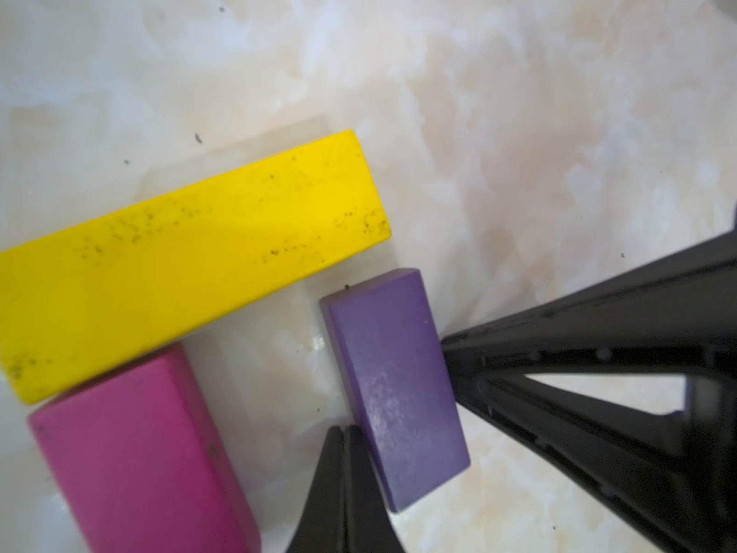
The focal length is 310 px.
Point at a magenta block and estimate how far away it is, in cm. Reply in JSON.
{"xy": [126, 436], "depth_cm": 6.8}
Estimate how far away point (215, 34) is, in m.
0.09
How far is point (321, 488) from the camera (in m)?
0.07
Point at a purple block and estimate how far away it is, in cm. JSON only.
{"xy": [415, 467], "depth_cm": 8.4}
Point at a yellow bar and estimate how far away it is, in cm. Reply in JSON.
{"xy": [102, 291], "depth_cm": 6.6}
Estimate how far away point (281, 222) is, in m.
0.08
